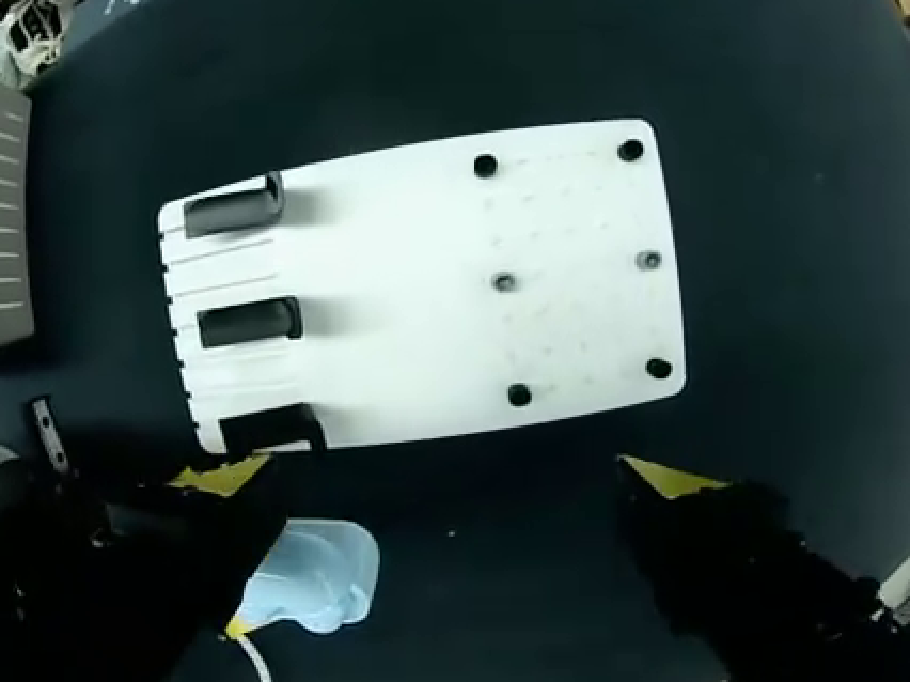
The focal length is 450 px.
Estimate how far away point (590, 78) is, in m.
0.23
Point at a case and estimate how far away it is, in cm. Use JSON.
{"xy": [306, 576], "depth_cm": 9.2}
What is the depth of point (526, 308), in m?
0.23
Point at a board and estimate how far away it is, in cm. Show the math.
Position in the image: (441, 285)
Edge pixels: (402, 146), (443, 436)
Span in the image = sqrt((443 - 402)**2 + (436 - 146)**2) = 293 px
True span ~ 15.9 cm
Distance from the camera = focal length * true span / span in the image = 450 * 15.9 / 293 = 24.4 cm
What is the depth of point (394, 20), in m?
0.23
